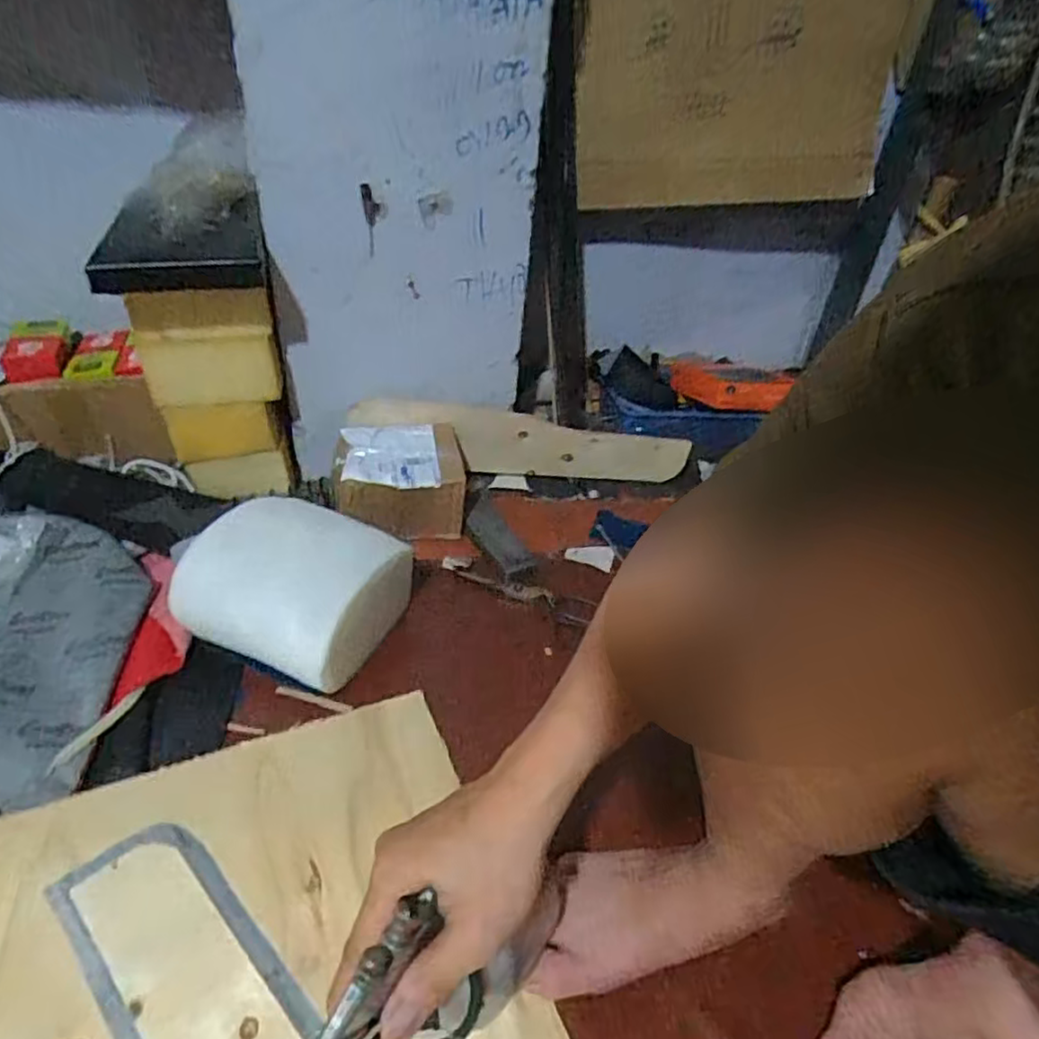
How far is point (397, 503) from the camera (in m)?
0.872
